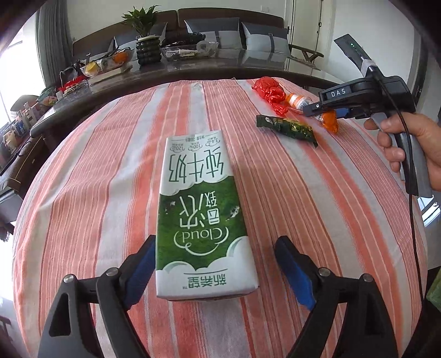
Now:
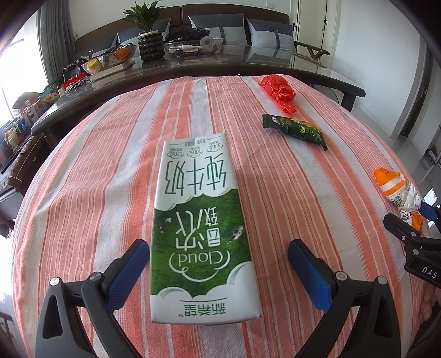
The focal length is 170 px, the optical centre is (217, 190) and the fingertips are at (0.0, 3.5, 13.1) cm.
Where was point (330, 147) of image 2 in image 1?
[320, 143]
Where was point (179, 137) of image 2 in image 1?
[179, 135]
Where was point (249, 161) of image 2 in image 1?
[243, 156]
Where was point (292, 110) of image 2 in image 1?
[283, 110]
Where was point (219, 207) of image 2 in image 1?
[218, 191]
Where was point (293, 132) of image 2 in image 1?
[285, 130]
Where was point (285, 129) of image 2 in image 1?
[277, 128]
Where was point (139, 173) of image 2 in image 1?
[142, 169]
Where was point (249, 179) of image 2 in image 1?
[244, 171]
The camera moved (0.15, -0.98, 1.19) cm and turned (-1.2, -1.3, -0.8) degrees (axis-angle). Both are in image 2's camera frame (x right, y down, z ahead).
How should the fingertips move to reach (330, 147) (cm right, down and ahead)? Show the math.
Same point in image 1: (320, 143)
Lens distortion: too large to triangulate
Depth by eye ≈ 17.7 cm
Right of the camera ≈ 14.5 cm
Down from the camera ≈ -5.5 cm
Offset = (right, down, depth) - fingertips = (14.5, -5.5, 17.7) - (0.0, 3.5, 13.1) = (14.5, -9.0, 4.6) cm
Would closing now pinch that exact spot? no
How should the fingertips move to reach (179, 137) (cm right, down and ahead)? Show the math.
Same point in image 1: (179, 135)
Lens distortion: small
Without the rotation = (179, 135) rotated by (1.2, 1.3, 0.8) degrees = (184, 131)
Parallax in y = 131 - 137 = -6 px, too small to triangulate
Depth by eye ≈ 18.0 cm
Right of the camera ≈ -4.3 cm
Down from the camera ≈ -6.0 cm
Offset = (right, down, depth) - fingertips = (-4.3, -6.0, 18.0) - (0.0, 3.5, 13.1) = (-4.3, -9.5, 4.9) cm
Would closing now pinch that exact spot? no
